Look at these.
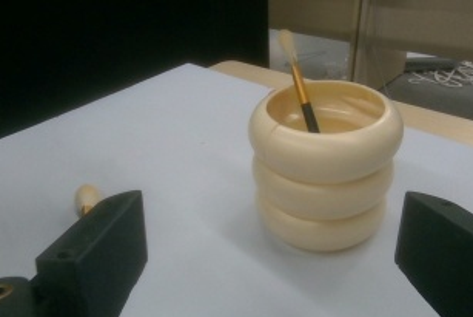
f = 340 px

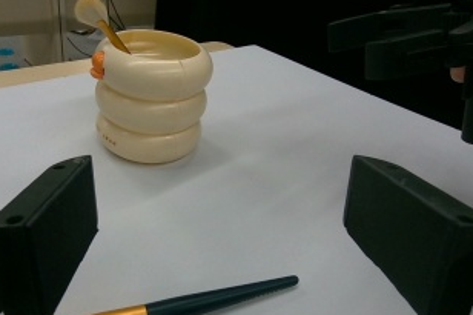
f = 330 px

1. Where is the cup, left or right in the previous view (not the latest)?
right
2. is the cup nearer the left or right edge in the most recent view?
left
